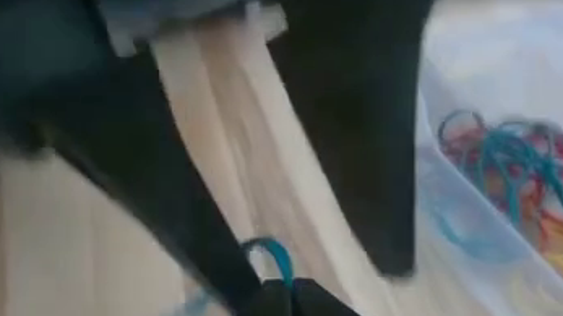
The camera sees the spot at pixel x=523, y=170 at a depth of 0.317 m.
Seen from the camera, the spot at pixel x=495, y=187 lies at a depth of 0.312 m.
Measured point to point, the spot at pixel x=153, y=5 and the spot at pixel x=518, y=49 are 0.391 m apart.
Comparing how far the spot at pixel x=55, y=54 and the spot at pixel x=518, y=49 are from the camera, the nearer is the spot at pixel x=55, y=54.
The estimated distance from the spot at pixel x=55, y=54 to the spot at pixel x=362, y=180 is 0.076 m.
From the lens, the spot at pixel x=468, y=303 is about 0.272 m away.
